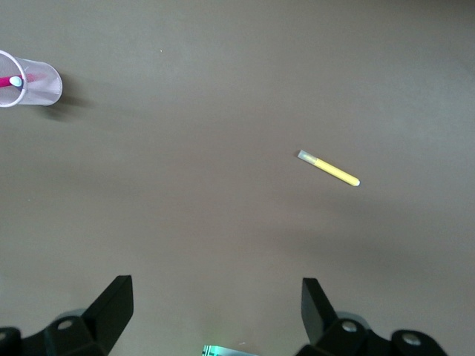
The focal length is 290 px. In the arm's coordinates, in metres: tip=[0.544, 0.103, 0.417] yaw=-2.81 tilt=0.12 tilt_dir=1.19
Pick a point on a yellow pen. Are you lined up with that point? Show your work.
Yellow pen: at (328, 167)
Where the gripper would land: (248, 166)
Gap right in the image ≈ 0.156 m
Gap up in the image ≈ -0.002 m
Image right, in the arm's axes = (cos(yaw), sin(yaw)) = (cos(-2.81), sin(-2.81)) = (-0.946, -0.326)
Image up, in the arm's axes = (-sin(yaw), cos(yaw)) = (0.326, -0.946)
Move = gap right · image right + gap up · image up = 0.156 · (-0.946, -0.326) + (-0.002) · (0.326, -0.946) = (-0.148, -0.049) m
New position = tip + move = (0.544, 0.103) + (-0.148, -0.049) = (0.396, 0.054) m
Length of the move = √((-0.148)² + (-0.049)²) = 0.156 m
Lined up (within 0.02 m)? 0.156 ≥ 0.02, so no
